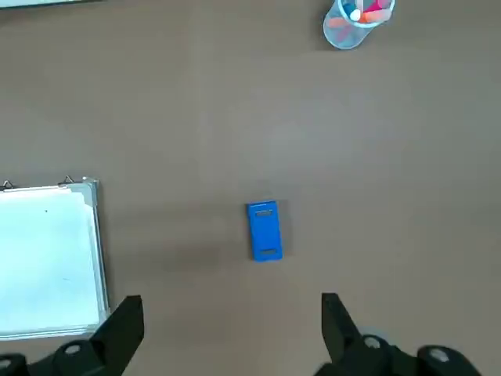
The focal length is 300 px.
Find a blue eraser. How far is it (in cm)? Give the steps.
Location: (263, 211)
Endpoints: (261, 201), (268, 260)
Size in the image = √((268 - 261)² + (260 - 201)²) = 59 px
Actual size ≈ 10.9 cm
Distance from the camera = focal length · actual size / size in the image = 300 · 10.9 / 59 = 55.4 cm
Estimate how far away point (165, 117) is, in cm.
56.9
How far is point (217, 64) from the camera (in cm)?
56.1
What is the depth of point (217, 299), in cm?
59.5
